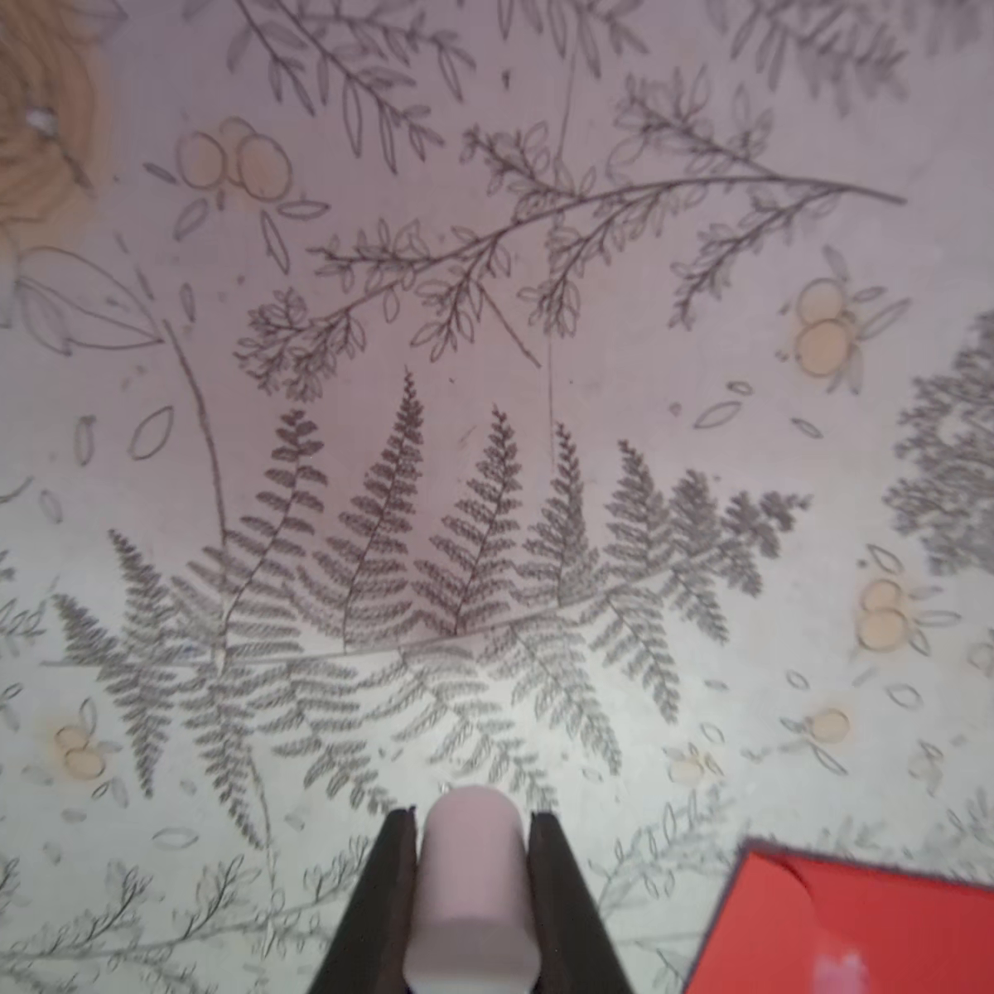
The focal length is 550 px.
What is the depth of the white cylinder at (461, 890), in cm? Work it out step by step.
Real size ≈ 1.5 cm
Opposite edges: (415, 890), (529, 890)
Apparent size = 529 - 415 = 114 px
Depth = focal length * real size / apparent size = 550 * 1.5 / 114 = 7.2 cm
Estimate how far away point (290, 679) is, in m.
0.12
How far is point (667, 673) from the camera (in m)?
0.12
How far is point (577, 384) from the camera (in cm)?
10.2
